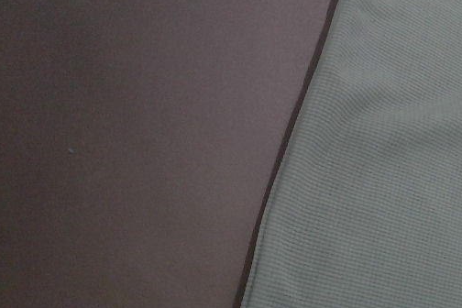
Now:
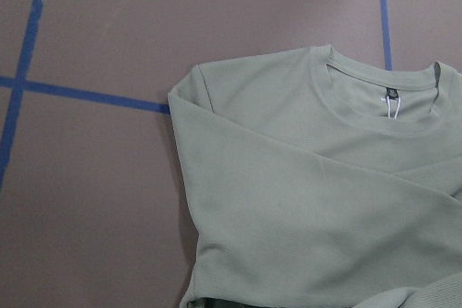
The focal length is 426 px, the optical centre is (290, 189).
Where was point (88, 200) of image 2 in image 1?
out of view
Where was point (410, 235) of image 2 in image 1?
out of view
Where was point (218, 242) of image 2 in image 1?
out of view
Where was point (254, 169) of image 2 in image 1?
out of view
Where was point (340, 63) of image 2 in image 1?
out of view
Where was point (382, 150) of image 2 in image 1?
out of view
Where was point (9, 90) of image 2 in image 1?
out of view
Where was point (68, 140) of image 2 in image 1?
out of view
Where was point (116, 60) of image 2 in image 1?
out of view
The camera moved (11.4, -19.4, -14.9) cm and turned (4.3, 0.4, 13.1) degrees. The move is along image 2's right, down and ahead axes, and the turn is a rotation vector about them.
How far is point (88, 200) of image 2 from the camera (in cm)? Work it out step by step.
Match in image 1: out of view, so can't triangulate
Depth by eye: about 38.1 cm
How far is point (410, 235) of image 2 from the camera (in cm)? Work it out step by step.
Match in image 1: out of view, so can't triangulate
Depth by eye: about 48.2 cm
